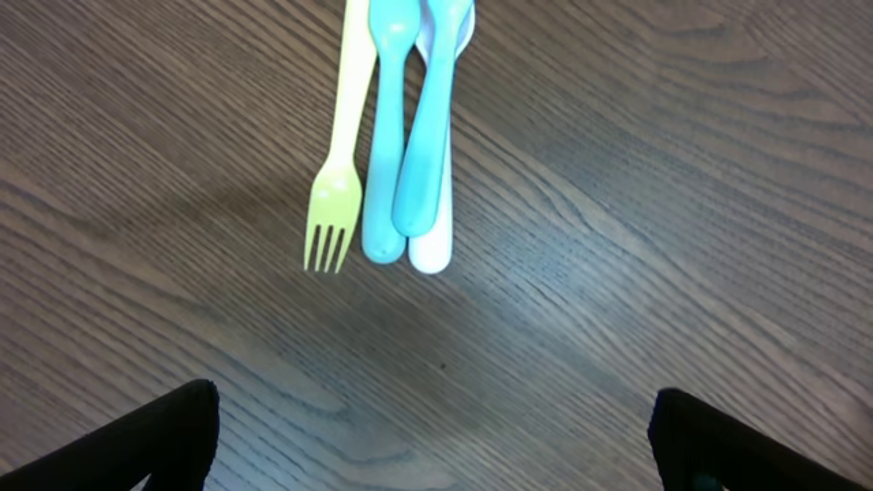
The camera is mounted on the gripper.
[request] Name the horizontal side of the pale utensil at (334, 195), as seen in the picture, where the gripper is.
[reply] Right.
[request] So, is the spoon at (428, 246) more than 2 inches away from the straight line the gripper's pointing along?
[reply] No.
